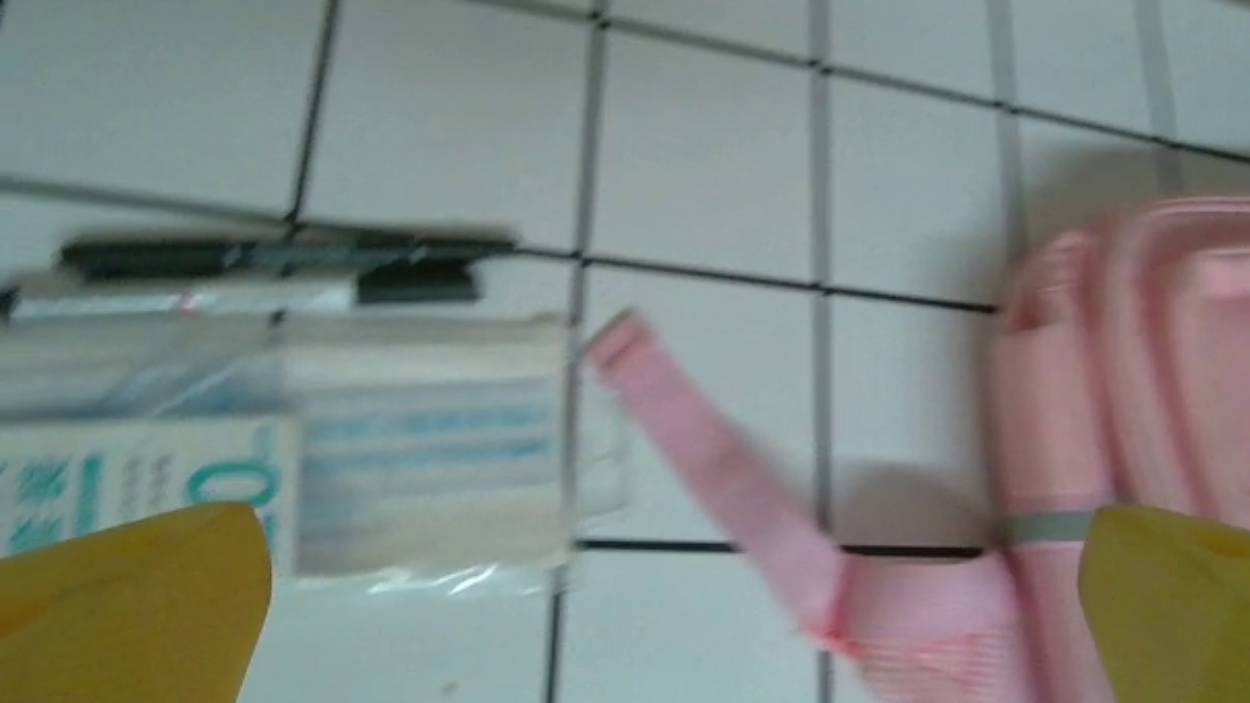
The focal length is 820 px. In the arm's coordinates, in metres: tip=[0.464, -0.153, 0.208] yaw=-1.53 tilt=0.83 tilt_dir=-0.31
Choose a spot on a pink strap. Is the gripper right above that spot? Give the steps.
Pink strap: pixel (718, 482)
Going straight down, the gripper lands at: (462, 520)
Gap right in the picture ≈ 0.091 m
Gap up in the picture ≈ 0.012 m
Picture right, in the arm's axes = (cos(yaw), sin(yaw)) = (cos(-1.53), sin(-1.53)) = (0.041, -0.999)
Picture up, in the arm's axes = (-sin(yaw), cos(yaw)) = (0.999, 0.041)
Move = gap right × picture right + gap up × picture up = 0.091 × (0.041, -0.999) + 0.012 × (0.999, 0.041) = (0.016, -0.090) m
New position = tip + move = (0.464, -0.153) + (0.016, -0.090) = (0.480, -0.243) m
Length of the move = √(0.016² + (-0.090)²) = 0.091 m
Lined up (within 0.02 m)? 0.091 ≥ 0.02, so no
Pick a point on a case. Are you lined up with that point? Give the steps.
Case: pixel (311, 440)
Going straight down, the gripper lands at: (462, 520)
Gap right in the picture ≈ -0.049 m
Gap up in the picture ≈ 0.024 m
Picture right, in the arm's axes = (cos(yaw), sin(yaw)) = (cos(-1.53), sin(-1.53)) = (0.041, -0.999)
Picture up, in the arm's axes = (-sin(yaw), cos(yaw)) = (0.999, 0.041)
Move = gap right × picture right + gap up × picture up = -0.049 × (0.041, -0.999) + 0.024 × (0.999, 0.041) = (0.022, 0.050) m
New position = tip + move = (0.464, -0.153) + (0.022, 0.050) = (0.486, -0.103) m
Length of the move = √(0.022² + 0.050²) = 0.055 m
Lined up (within 0.02 m)? 0.055 ≥ 0.02, so no
